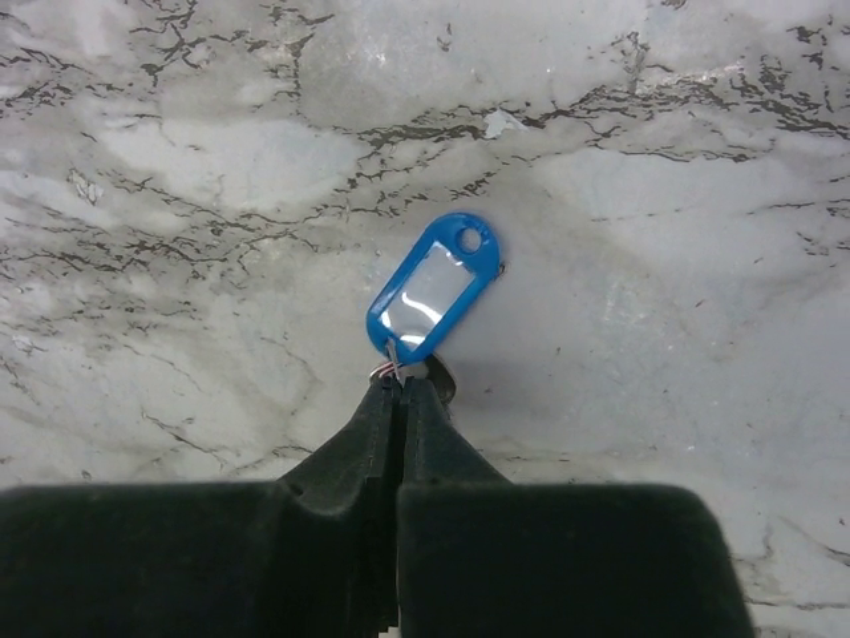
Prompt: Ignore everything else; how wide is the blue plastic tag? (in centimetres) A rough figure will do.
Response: 2 cm

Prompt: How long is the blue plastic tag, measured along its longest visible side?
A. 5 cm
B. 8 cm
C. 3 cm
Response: A

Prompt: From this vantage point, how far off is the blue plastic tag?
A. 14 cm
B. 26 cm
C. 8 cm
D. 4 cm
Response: A

